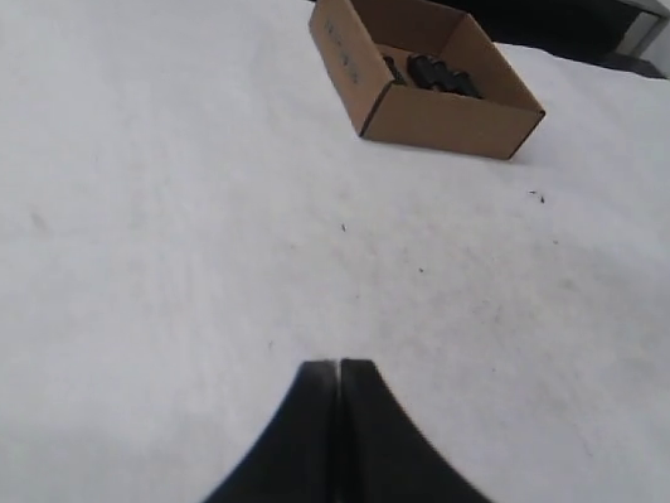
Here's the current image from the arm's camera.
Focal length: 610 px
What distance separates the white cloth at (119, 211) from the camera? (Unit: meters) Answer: I'd estimate 0.317 m.
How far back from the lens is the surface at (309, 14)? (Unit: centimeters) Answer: Approximately 56.2 cm.
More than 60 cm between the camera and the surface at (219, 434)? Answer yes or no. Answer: No.
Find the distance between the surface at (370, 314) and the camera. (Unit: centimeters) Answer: Roughly 34.1 cm.
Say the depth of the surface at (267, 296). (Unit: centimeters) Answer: Somewhere near 31.9 cm.
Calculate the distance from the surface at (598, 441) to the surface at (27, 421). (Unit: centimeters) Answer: Approximately 28.8 cm.
